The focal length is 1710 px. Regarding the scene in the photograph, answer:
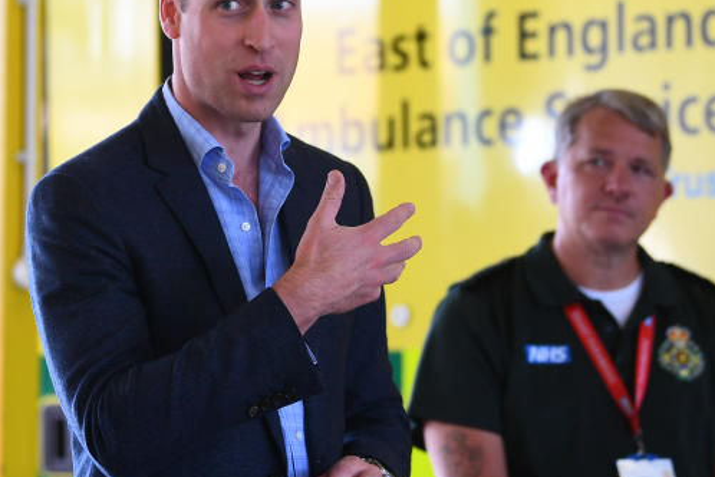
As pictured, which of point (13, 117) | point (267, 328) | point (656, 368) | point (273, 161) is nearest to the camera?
point (267, 328)

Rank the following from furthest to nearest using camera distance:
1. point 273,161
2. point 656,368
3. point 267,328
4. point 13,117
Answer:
point 13,117 > point 656,368 > point 273,161 > point 267,328

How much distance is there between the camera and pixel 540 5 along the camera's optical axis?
3193 millimetres

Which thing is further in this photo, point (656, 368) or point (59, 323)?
point (656, 368)

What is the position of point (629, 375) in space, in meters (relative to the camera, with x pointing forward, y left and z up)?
(2.92, -0.46, -0.23)

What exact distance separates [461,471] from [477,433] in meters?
0.07

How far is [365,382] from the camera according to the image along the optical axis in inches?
93.5

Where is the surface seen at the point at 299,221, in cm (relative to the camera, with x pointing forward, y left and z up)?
(226, 8, 2)

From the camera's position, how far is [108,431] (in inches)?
77.8

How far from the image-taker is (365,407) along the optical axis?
2.37 metres

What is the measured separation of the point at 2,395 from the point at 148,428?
5.58 ft

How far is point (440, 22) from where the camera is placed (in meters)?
3.29

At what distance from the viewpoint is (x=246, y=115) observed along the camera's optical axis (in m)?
2.21

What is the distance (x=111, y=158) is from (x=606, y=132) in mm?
1067

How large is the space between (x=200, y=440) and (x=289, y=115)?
1.52 metres

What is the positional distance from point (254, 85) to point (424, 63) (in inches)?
44.8

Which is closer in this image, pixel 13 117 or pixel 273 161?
pixel 273 161

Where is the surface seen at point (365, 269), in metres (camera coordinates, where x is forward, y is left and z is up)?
(1.99, -0.01, -0.04)

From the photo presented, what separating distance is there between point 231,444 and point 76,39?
1.80 m

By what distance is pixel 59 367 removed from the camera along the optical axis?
208 centimetres

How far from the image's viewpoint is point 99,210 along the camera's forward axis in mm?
2106

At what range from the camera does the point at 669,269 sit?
3.00 m

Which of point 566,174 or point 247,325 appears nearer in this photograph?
point 247,325
